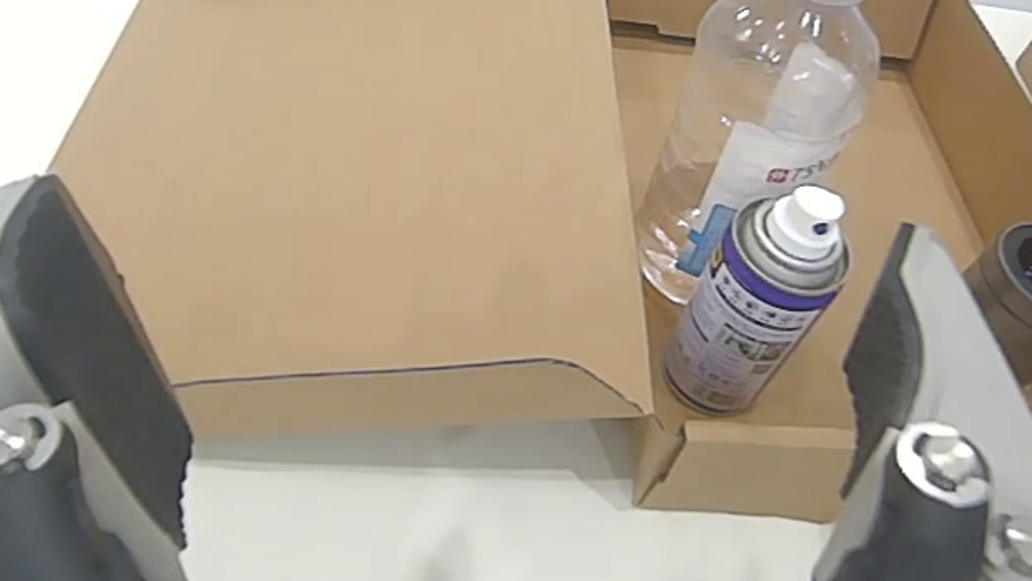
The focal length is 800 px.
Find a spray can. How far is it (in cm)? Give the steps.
Location: (781, 258)
Edges: (709, 270), (812, 324)
Size in the image = sqrt((812 - 709)**2 + (324 - 270)**2) = 116 px
Physical size ~ 3.9 cm
Depth = focal length * physical size / size in the image = 800 * 3.9 / 116 = 26.9 cm
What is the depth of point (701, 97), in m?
0.29
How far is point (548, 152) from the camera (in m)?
0.34
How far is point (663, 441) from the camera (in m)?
0.27
